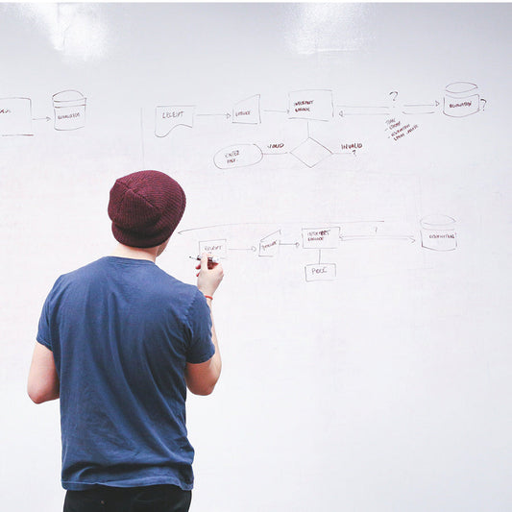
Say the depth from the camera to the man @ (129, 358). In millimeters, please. 2231 mm
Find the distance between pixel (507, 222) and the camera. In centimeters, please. 334.3 cm
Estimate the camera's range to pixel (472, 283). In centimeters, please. 333.2 cm
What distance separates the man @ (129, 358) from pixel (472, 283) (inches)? 63.6 in
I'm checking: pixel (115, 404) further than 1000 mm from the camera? yes
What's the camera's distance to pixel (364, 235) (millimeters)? 3310 mm
